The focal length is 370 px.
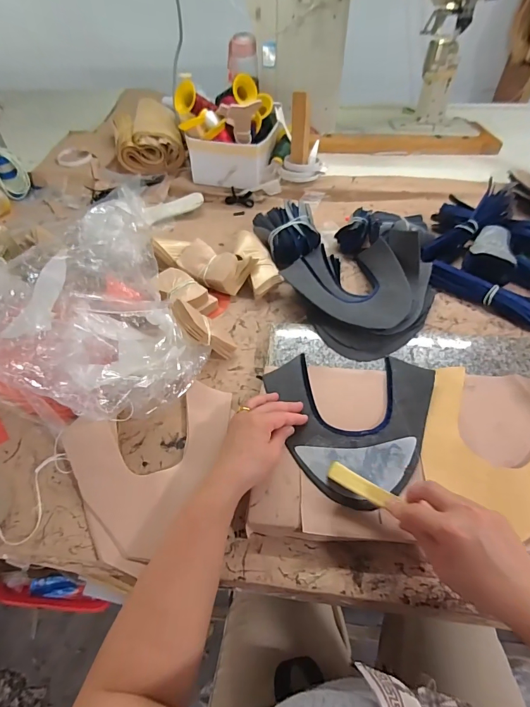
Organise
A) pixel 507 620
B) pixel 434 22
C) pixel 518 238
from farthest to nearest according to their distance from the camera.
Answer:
pixel 434 22 > pixel 518 238 > pixel 507 620

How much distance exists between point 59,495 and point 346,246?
609 mm

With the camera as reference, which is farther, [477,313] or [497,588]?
[477,313]

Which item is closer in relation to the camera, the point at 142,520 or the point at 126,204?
the point at 142,520

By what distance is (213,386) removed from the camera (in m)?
0.54

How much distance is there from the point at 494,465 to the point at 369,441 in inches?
5.79

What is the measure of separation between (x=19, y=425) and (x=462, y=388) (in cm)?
59.6

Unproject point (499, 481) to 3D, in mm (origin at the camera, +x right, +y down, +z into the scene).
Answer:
(272, 149, 428)

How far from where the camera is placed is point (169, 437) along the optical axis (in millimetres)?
487

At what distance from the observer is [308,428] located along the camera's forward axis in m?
0.46

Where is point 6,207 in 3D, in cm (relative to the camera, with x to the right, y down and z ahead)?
(-57.2, -32.2, 81.5)

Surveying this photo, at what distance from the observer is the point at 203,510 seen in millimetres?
374

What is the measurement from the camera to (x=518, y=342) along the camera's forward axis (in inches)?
21.71

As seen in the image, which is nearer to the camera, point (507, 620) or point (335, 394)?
point (507, 620)

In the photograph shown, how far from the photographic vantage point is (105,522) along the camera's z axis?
1.356ft

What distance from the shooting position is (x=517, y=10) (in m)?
1.68

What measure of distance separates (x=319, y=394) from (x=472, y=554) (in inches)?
9.62

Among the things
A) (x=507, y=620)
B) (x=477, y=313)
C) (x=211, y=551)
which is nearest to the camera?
(x=507, y=620)

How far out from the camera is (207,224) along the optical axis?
2.577ft

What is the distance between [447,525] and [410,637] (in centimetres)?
31.0

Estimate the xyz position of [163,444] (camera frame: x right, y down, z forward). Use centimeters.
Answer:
(-13.2, 11.9, 48.1)

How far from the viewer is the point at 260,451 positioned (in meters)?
0.41

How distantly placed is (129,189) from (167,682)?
85.2cm
